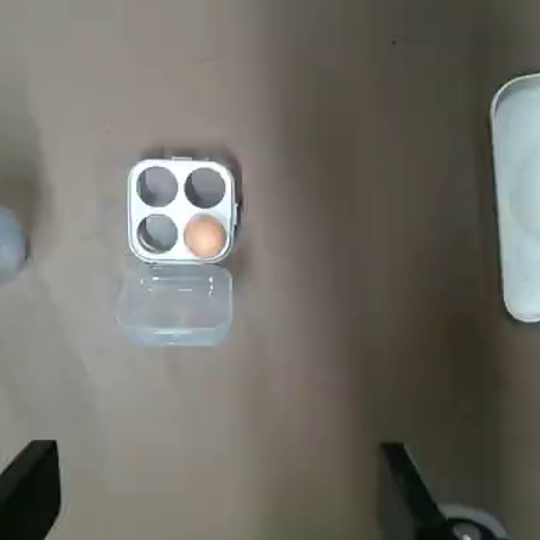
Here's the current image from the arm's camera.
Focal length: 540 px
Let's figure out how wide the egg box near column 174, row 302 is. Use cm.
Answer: I'd say 9.9 cm.
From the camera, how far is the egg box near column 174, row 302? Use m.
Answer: Close to 0.510 m.
